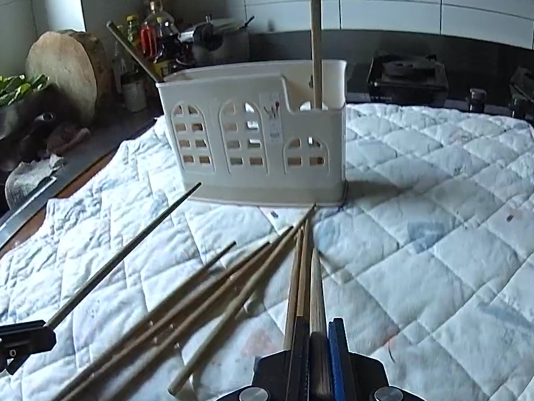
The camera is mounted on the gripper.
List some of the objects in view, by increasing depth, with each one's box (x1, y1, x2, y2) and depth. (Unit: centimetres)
white plastic basket: [158, 61, 346, 206]; 33.3 cm
black kitchen appliance: [368, 54, 449, 106]; 81.8 cm
metal cooking pot: [180, 16, 253, 66]; 91.7 cm

